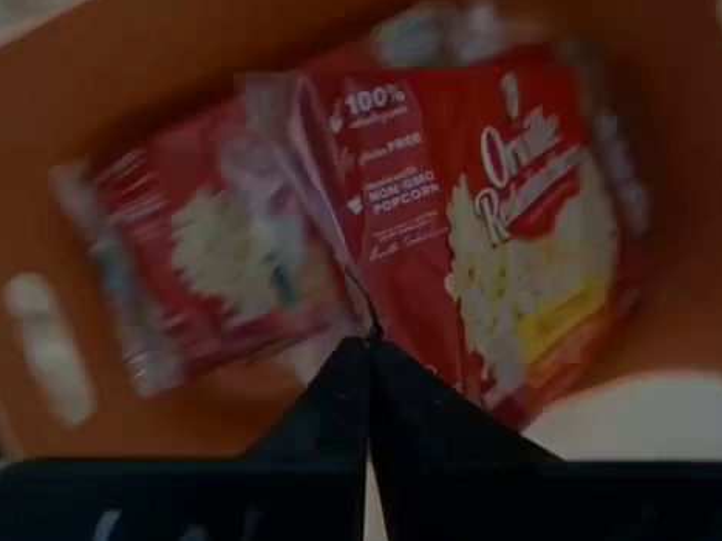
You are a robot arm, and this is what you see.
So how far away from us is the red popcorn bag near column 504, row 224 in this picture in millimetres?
191mm

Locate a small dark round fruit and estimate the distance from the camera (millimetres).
no small dark round fruit visible

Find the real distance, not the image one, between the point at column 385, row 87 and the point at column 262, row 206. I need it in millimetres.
65mm

